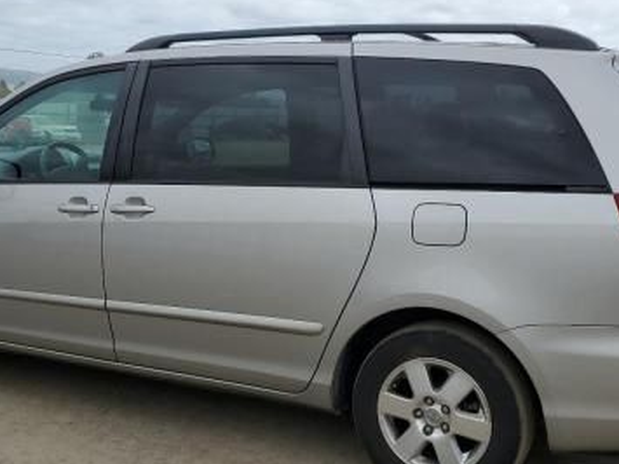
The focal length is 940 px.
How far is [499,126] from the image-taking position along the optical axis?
11.3ft

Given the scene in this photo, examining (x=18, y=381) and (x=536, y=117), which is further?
(x=18, y=381)

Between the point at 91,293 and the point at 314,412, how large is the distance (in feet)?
4.09

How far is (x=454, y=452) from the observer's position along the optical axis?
346 centimetres

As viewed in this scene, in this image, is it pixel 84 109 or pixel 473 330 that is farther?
pixel 84 109

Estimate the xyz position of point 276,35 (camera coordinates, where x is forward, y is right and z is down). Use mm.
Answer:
(4136, -142, -841)

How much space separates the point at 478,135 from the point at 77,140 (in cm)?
194

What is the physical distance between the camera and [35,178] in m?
4.48

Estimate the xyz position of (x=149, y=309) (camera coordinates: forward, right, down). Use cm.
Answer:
(408, -69, 34)

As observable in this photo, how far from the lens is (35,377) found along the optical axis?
5109mm

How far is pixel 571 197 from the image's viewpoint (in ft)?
10.7

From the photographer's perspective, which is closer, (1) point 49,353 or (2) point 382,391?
(2) point 382,391

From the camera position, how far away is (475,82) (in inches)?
139

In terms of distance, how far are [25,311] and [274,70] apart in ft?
5.53

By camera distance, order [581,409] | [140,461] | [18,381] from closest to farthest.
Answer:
[581,409] < [140,461] < [18,381]

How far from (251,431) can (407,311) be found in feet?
3.89

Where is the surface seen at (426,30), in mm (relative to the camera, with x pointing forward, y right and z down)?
(3806, 464, -796)

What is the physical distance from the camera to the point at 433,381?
11.5ft

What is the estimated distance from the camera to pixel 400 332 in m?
3.52

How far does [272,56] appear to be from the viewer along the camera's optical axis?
3977 mm

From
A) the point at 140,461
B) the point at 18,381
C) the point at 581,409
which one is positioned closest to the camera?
the point at 581,409

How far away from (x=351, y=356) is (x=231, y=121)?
111cm

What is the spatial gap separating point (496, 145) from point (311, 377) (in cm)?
116
